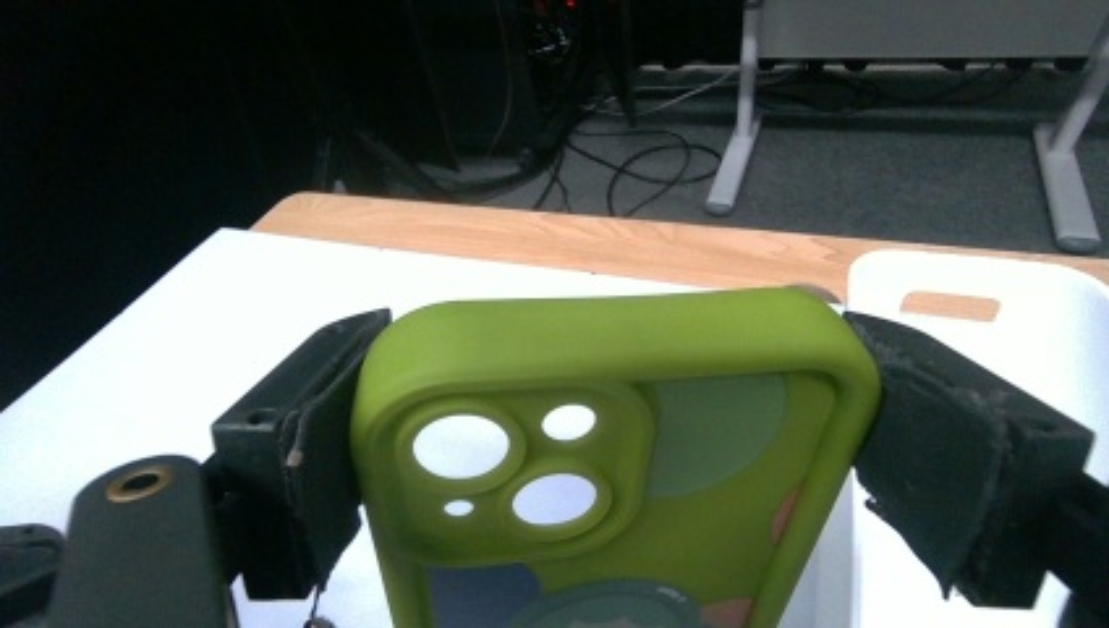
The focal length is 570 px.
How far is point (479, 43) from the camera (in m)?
1.500
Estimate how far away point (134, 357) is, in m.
0.447
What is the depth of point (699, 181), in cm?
160.8
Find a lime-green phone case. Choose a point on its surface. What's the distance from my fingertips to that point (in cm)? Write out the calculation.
Where the fingertips would meet: at (598, 345), depth ≈ 11.2 cm
Lime-green phone case: at (605, 440), depth ≈ 7.7 cm
Forward = object depth − fingertip depth = 7.7 − 11.2 = -3.5 cm
Right of the fingertips ≈ -0.2 cm
Down from the fingertips ≈ 1.1 cm
Total distance = √(forward² + right² + down²) = √((-3.5)² + (-0.2)² + 1.1²) = 3.7 cm
